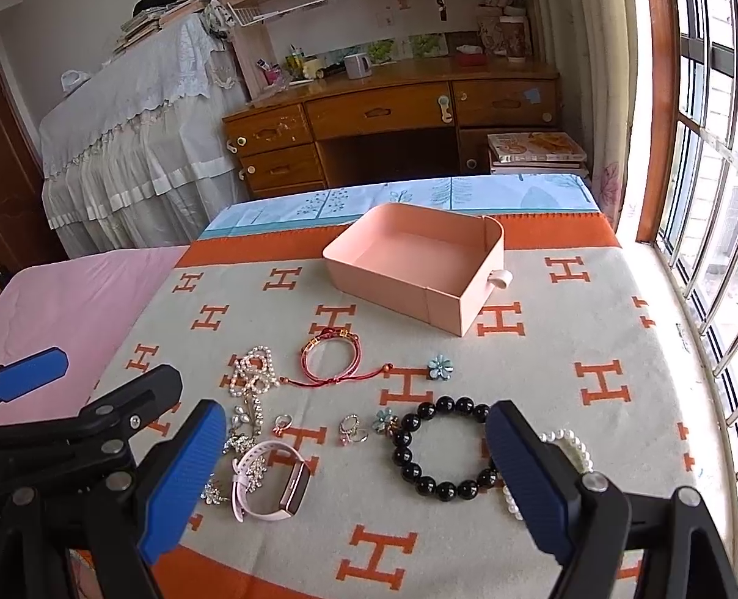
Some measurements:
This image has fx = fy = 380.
Q1. the depth at pixel 626,433?
(A) 72.3 centimeters
(B) 12.9 centimeters
(C) 22.9 centimeters
(D) 40.7 centimeters
A1. C

Q2. Any idea how far pixel 394,546 is from pixel 171,320?
(A) 25.3 centimeters
(B) 40.4 centimeters
(C) 64.4 centimeters
A2. B

Q3. Out of pixel 394,546 and pixel 528,250, which one is the farther away?
(A) pixel 528,250
(B) pixel 394,546
A3. A

